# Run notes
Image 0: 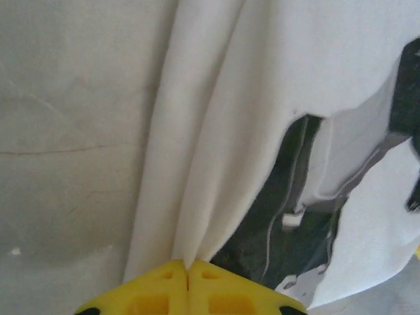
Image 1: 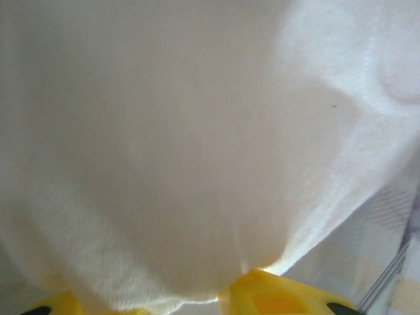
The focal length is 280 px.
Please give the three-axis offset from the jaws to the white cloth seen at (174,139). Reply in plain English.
The fingertips need to go 0.4cm left, 3.6cm up and 3.1cm forward.

